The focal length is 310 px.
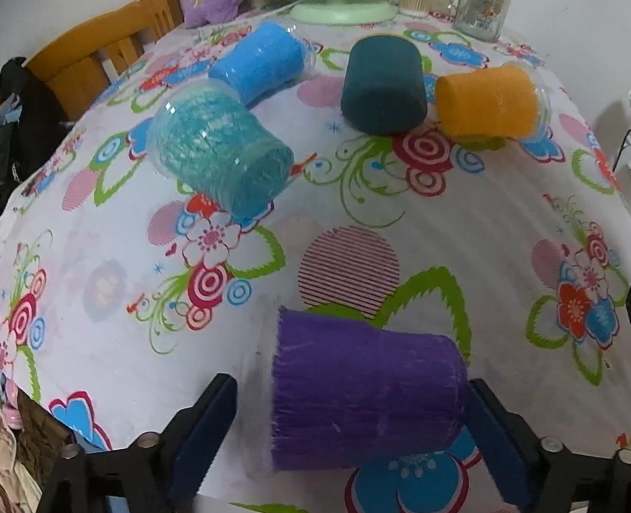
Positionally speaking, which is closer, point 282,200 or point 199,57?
point 282,200

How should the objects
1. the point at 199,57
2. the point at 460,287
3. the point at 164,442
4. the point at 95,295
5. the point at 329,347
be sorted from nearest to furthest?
the point at 164,442, the point at 329,347, the point at 460,287, the point at 95,295, the point at 199,57

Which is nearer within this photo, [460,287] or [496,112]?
[460,287]

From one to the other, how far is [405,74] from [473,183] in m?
0.097

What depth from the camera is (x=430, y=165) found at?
8.27 inches

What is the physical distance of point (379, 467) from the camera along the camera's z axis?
12.3cm

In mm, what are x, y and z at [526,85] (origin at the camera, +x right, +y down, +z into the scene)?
(157, -141, 169)

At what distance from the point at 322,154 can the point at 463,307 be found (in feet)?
0.480

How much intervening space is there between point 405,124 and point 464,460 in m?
0.226

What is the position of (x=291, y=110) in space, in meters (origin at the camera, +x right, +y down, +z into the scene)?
(-0.024, -0.131, 0.253)

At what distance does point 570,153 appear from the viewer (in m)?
0.220

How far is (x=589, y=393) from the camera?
12.1 centimetres

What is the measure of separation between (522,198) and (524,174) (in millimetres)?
31

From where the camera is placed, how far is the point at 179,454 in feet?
0.208

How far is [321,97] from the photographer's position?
26.0 centimetres

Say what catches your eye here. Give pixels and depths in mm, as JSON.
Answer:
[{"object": "purple cup", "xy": [367, 409], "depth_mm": 83}]

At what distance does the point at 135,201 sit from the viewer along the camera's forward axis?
0.222 metres

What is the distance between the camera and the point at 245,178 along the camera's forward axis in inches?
6.37
